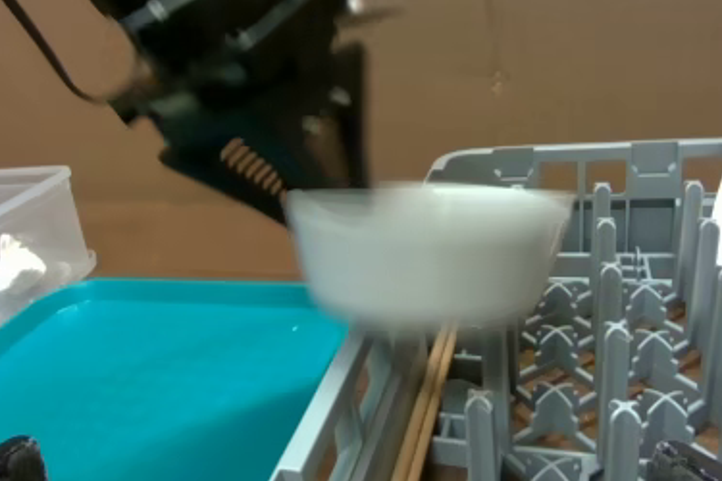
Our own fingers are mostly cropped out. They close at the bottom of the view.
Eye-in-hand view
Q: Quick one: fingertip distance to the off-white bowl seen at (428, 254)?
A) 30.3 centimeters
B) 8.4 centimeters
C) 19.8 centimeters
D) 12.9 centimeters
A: D) 12.9 centimeters
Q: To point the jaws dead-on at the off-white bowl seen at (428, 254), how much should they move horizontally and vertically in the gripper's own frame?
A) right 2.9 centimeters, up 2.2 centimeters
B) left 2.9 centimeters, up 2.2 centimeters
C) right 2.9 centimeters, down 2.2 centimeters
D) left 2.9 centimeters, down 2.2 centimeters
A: C) right 2.9 centimeters, down 2.2 centimeters
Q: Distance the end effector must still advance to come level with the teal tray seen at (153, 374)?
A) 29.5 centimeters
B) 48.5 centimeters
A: A) 29.5 centimeters
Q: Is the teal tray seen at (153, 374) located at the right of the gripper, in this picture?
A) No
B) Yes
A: A) No
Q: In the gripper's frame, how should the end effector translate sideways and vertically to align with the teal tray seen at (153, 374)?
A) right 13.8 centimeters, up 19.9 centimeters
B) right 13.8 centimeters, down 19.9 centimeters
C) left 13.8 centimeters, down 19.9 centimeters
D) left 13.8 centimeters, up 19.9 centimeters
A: C) left 13.8 centimeters, down 19.9 centimeters
